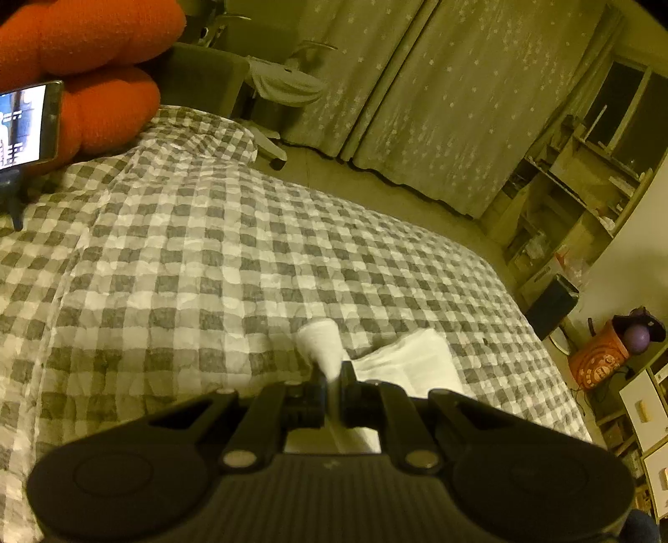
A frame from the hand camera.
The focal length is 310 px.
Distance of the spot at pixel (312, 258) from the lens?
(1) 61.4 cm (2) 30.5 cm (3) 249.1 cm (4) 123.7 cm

(2) 30.5 cm

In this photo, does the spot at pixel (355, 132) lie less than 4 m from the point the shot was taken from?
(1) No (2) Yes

(2) Yes

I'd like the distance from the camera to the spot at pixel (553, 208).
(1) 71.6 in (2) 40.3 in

(1) 71.6 in

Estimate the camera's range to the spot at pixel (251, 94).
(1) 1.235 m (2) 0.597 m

(1) 1.235 m

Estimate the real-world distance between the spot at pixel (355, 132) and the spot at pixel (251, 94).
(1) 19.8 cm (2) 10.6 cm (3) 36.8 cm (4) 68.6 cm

(4) 68.6 cm

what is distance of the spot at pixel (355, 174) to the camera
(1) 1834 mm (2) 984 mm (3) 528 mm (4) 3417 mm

(1) 1834 mm

